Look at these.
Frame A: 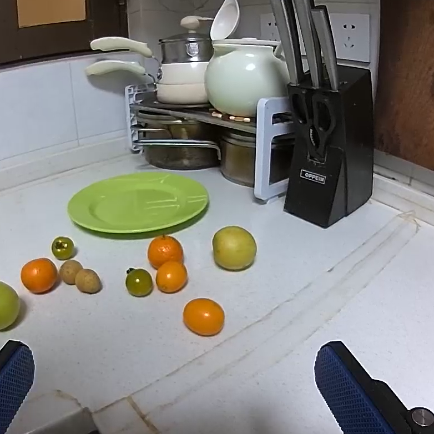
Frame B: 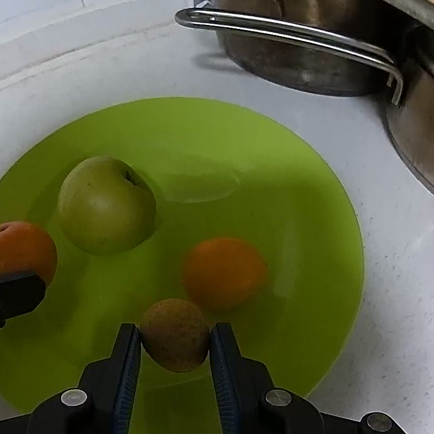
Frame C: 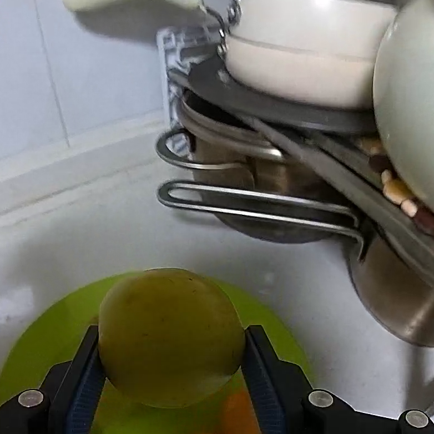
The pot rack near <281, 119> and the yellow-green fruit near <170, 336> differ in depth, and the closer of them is the yellow-green fruit.
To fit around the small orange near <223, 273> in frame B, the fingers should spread 37 mm.
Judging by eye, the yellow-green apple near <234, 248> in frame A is 365 mm from the camera.
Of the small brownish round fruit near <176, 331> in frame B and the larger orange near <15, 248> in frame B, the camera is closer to the small brownish round fruit.
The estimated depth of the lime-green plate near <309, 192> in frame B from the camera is 180 mm.
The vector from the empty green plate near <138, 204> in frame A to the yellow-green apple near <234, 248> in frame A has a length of 229 mm.
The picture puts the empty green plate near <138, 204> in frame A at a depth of 546 mm.
